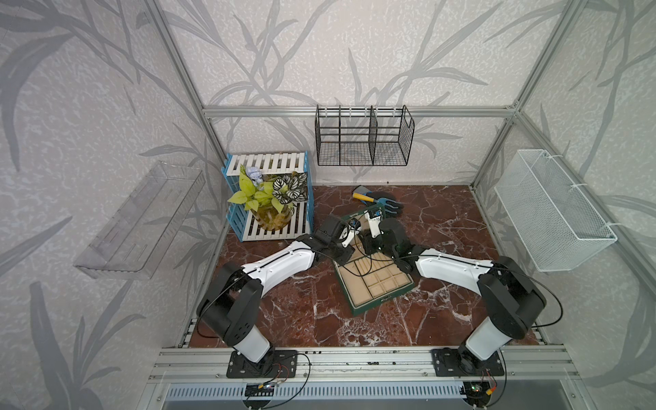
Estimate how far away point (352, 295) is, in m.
0.835
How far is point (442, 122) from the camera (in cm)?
102.9
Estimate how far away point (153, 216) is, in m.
0.755
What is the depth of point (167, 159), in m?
0.805
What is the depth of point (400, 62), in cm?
85.3
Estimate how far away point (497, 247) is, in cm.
105.3
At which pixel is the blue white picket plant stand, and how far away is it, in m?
(243, 221), 1.058 m
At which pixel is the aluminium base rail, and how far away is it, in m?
(325, 378), 0.734 m
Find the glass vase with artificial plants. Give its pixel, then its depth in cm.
(271, 200), 85.1 cm
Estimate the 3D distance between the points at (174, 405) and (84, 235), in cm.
52.3
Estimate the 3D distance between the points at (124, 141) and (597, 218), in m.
1.230
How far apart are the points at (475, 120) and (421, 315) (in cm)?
78.5
